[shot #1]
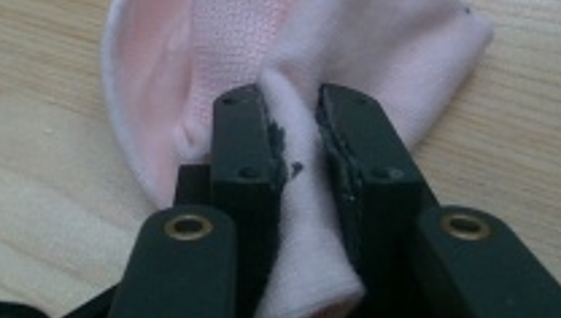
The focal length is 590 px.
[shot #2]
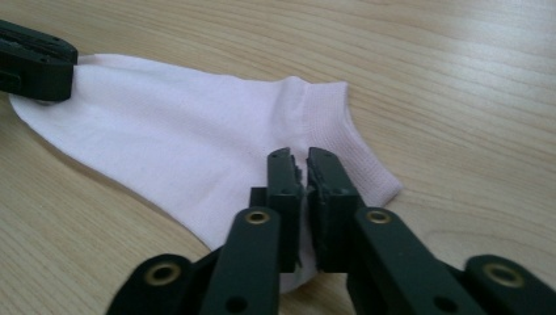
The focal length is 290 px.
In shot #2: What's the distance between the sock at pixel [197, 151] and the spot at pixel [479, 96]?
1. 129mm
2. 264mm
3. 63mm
1

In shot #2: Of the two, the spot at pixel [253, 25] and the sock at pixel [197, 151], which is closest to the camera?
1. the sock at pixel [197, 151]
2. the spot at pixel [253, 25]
1

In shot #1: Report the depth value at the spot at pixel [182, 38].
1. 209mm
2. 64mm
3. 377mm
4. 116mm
4

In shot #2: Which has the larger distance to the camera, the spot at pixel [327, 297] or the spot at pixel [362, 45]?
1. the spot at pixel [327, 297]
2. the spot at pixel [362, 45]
2

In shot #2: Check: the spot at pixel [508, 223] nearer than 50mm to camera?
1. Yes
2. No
2

